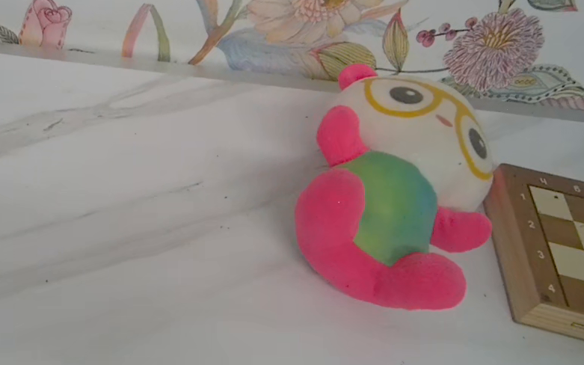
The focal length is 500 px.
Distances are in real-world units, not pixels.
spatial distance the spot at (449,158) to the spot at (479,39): 222 millimeters
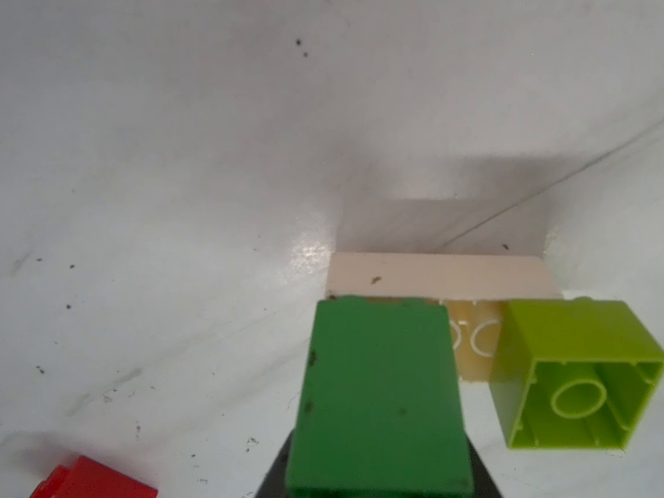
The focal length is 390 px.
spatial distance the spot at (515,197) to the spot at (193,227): 95 millimeters
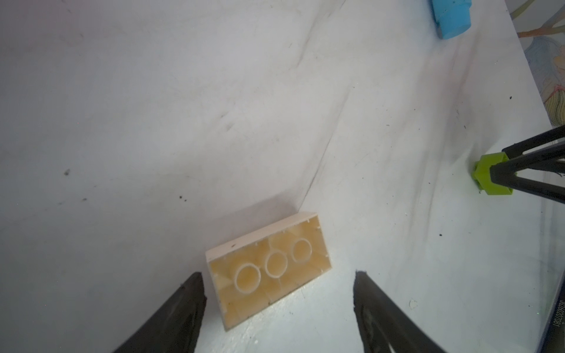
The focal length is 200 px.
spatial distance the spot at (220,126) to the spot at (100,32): 73 millimeters
